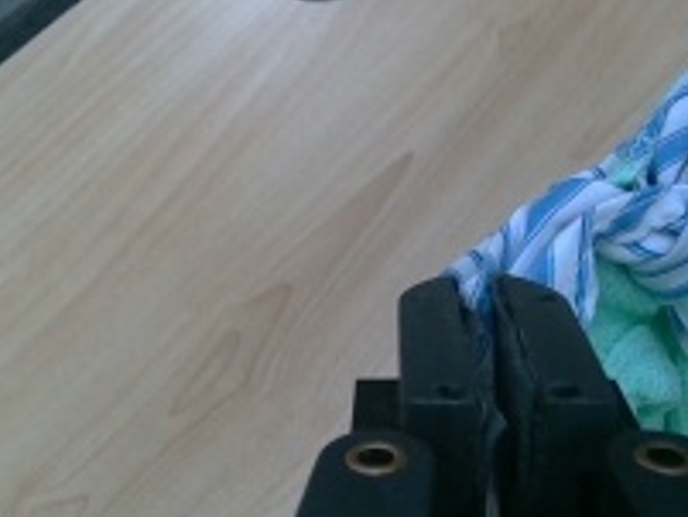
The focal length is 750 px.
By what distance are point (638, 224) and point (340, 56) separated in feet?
0.791

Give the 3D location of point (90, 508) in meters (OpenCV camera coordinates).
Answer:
(-0.083, 0.083, 0.249)

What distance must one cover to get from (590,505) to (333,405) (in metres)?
0.184

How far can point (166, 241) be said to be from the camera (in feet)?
0.965

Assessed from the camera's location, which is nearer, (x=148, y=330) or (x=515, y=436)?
(x=515, y=436)

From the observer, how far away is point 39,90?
34.5cm

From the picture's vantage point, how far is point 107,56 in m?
0.348

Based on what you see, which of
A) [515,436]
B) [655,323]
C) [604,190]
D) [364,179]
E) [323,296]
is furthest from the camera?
[364,179]

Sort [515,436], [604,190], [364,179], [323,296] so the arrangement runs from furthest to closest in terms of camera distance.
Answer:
1. [364,179]
2. [323,296]
3. [604,190]
4. [515,436]

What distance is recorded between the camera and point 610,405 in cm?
6.9

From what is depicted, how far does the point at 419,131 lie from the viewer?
0.299 meters

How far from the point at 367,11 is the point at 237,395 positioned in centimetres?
18.0

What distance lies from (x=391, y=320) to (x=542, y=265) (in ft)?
0.554

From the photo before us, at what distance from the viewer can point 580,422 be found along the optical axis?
7.0cm

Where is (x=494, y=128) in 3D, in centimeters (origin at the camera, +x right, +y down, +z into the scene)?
(6.0, -5.1, 29.4)

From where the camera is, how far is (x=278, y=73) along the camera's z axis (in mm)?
326

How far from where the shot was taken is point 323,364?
0.258 meters

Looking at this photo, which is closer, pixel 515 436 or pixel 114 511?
pixel 515 436

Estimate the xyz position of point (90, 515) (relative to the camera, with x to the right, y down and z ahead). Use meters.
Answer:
(-0.083, 0.085, 0.247)

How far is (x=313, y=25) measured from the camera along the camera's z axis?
33.6cm

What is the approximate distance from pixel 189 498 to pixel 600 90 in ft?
0.713

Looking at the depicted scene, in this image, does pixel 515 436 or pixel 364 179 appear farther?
pixel 364 179

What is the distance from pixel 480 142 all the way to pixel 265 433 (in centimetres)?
13.8
